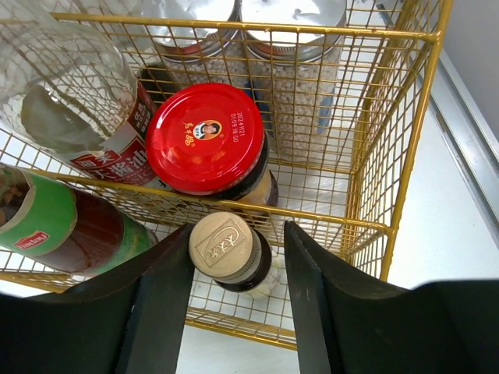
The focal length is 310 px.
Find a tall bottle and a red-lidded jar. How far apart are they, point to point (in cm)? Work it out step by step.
Tall bottle: at (73, 99), depth ≈ 13.5 cm
Red-lidded jar: at (207, 146), depth ≈ 16.3 cm
Offset in the image plane ≈ 5.8 cm
Depth offset = 16.3 - 13.5 = 2.8 cm
Straight-line distance = sqrt(offset in the image plane^2 + depth offset^2) = sqrt(5.8^2 + 2.8^2) = 6.4 cm
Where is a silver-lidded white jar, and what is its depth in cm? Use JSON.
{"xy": [299, 83], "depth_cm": 18.6}
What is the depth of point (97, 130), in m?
0.15
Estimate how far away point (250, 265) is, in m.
0.12
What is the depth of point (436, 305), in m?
0.03
